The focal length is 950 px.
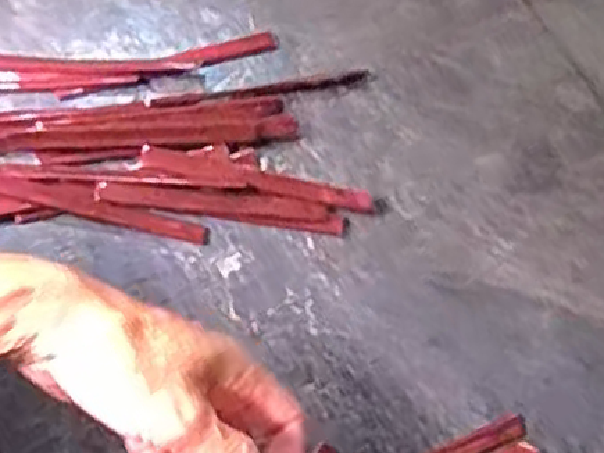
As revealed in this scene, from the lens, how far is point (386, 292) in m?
0.582

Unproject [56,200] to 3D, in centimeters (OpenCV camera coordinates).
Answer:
(-14.9, -1.6, 56.3)

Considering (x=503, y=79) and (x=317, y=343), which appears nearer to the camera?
(x=317, y=343)

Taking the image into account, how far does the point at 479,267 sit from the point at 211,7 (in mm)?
245

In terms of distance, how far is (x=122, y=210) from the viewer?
1.864 feet

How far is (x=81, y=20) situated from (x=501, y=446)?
37.7 cm

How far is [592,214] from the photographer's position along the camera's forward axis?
1.993ft

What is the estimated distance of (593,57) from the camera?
2.178 ft

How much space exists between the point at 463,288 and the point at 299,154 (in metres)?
0.129

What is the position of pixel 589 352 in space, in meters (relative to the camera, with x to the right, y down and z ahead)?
(0.168, 0.074, 0.580)

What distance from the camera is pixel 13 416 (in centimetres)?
53.7

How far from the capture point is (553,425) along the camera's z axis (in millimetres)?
569

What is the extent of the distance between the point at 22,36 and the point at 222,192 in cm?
17.4

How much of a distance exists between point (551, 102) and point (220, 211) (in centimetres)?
23.3

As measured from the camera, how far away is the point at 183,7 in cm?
63.2

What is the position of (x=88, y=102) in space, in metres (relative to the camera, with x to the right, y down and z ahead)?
(-0.135, -0.079, 0.590)

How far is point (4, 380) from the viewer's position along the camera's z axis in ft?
1.772

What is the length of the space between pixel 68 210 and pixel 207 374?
202mm

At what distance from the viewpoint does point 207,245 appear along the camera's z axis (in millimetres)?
570
